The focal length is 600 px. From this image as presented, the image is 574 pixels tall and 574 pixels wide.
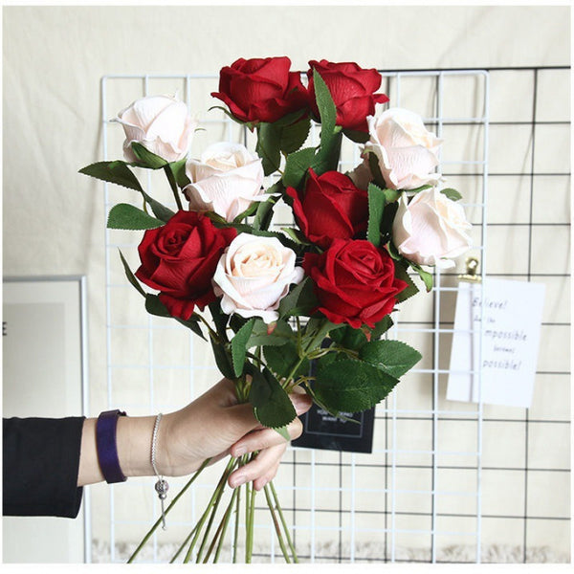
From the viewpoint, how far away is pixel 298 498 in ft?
3.79

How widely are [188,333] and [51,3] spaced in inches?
25.1

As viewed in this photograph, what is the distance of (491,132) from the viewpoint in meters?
1.06

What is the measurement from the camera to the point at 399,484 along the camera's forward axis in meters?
1.13

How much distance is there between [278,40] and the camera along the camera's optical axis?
3.47 feet

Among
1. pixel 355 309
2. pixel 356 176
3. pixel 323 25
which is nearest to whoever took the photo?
pixel 355 309

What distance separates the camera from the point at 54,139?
3.59ft

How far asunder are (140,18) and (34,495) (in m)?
0.80

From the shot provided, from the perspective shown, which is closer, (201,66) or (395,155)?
(395,155)

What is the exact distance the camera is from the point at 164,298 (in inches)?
19.1

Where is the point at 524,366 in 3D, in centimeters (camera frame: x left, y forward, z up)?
(-42, 107, -14)

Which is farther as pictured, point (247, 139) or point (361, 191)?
point (247, 139)

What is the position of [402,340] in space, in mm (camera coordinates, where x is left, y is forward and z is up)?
(-209, 1095, -96)

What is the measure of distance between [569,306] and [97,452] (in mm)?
835

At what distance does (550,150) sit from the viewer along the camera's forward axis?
1.06m

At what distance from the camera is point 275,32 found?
105cm

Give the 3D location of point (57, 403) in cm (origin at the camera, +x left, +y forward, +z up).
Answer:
(43, 112, -22)

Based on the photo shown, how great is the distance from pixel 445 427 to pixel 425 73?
63cm

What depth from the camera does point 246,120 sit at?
21.7 inches

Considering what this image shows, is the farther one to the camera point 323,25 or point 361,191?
point 323,25

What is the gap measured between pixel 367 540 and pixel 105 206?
80 centimetres

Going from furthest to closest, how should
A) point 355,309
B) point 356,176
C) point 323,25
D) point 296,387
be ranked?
point 323,25
point 296,387
point 356,176
point 355,309

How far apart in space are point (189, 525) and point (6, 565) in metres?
0.48
